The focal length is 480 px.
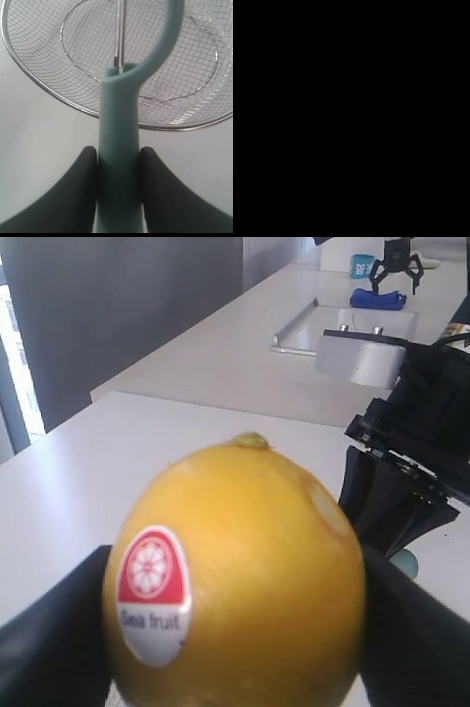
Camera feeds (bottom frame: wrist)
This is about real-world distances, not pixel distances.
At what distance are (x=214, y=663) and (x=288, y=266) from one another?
5.992ft

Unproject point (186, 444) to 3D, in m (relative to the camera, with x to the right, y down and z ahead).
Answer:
(-0.071, -0.039, 0.701)

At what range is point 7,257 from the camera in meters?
0.936

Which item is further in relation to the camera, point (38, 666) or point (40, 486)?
point (40, 486)

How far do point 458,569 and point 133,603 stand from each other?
1.644 feet

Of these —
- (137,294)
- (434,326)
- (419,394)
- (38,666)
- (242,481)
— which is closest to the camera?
(38,666)

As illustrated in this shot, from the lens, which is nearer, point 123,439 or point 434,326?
point 123,439

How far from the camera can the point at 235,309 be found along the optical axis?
1.294 metres

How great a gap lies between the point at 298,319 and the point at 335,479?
0.653m

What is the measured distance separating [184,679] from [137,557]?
22mm

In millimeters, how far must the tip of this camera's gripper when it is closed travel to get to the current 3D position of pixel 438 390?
225

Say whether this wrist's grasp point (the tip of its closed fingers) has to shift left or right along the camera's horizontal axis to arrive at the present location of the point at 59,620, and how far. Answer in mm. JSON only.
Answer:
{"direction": "left", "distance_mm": 29}

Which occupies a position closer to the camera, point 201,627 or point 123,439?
point 201,627

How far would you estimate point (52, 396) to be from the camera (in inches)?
43.94

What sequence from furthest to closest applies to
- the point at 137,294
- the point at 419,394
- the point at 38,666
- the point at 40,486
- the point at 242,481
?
1. the point at 137,294
2. the point at 40,486
3. the point at 419,394
4. the point at 242,481
5. the point at 38,666

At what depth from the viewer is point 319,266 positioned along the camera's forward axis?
1629mm

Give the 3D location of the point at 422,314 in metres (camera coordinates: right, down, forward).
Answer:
(0.454, -0.381, 1.166)

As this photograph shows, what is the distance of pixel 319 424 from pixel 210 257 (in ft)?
3.723

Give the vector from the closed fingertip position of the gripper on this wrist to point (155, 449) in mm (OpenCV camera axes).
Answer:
(-115, -60, 577)

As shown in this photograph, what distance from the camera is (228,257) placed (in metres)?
1.741

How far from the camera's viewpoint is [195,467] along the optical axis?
0.096 m

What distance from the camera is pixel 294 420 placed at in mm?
738

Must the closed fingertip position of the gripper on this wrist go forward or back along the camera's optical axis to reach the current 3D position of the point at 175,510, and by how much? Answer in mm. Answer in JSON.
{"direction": "back", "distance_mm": 32}

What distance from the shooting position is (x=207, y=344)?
1.070 m

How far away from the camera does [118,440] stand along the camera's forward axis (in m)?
0.730

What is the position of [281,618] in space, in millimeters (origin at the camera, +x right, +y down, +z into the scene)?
(8, 24, 82)

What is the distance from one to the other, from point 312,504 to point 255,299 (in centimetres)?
137.3
